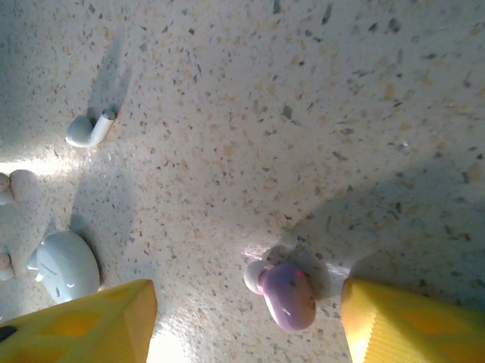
If a tag for the gripper must sit beside it facing the white earbud at x=81, y=135, should it go on the gripper's right or left side? left
If the white earbud at x=81, y=135 is the target, which direction of camera turn would worsen the aim, right or left? right
Does the white earbud at x=81, y=135 fail to be nearer the lens than the purple earbud at x=283, y=285? yes
If this photo were flipped upside down, would the purple earbud at x=283, y=285 appear above the white earbud at x=81, y=135? yes
If someone wrongly assumed the purple earbud at x=283, y=285 and the white earbud at x=81, y=135 were equally far from the camera, would they underestimate or overestimate how big the purple earbud at x=283, y=285 is compared with the white earbud at x=81, y=135? overestimate
